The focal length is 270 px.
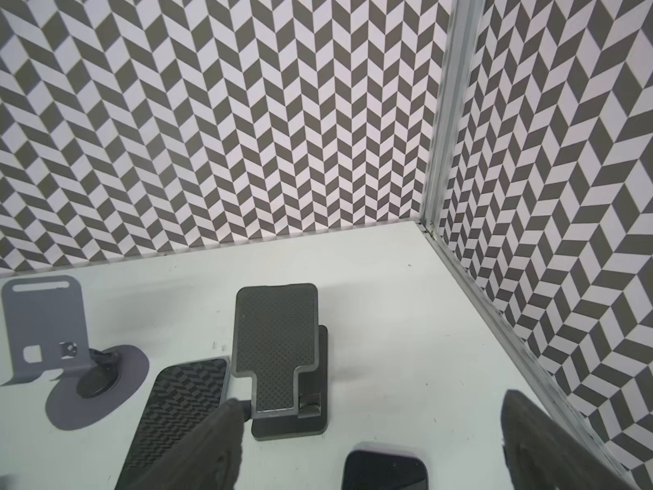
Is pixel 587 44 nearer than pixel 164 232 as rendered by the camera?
Yes

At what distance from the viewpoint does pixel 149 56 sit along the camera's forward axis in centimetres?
38.0

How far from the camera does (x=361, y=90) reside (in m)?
0.42

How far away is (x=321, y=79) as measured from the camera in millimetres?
409

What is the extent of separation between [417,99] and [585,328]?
377 millimetres

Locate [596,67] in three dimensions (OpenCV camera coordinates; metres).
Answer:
(0.247, -0.155, 0.225)

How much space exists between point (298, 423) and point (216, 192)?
0.36 meters

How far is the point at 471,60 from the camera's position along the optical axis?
1.262ft

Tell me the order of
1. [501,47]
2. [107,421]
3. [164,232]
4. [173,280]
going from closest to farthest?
1. [107,421]
2. [501,47]
3. [173,280]
4. [164,232]

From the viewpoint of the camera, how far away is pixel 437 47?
0.40m

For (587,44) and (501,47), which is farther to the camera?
(501,47)

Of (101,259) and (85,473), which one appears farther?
(101,259)

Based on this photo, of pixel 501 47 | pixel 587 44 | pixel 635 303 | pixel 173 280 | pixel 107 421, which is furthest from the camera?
pixel 173 280

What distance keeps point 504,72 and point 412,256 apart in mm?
266

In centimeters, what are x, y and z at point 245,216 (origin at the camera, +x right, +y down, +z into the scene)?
(-14.0, -4.5, 51.6)

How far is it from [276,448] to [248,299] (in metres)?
0.13

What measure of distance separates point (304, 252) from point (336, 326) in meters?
0.16

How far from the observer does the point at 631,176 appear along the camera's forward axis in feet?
0.67

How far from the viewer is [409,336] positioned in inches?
12.81

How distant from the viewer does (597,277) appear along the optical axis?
0.24m

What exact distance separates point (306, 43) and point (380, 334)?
0.37 meters

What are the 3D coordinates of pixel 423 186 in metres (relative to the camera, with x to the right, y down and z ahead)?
(0.197, -0.107, 0.525)

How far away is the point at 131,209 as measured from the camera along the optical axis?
0.48 meters
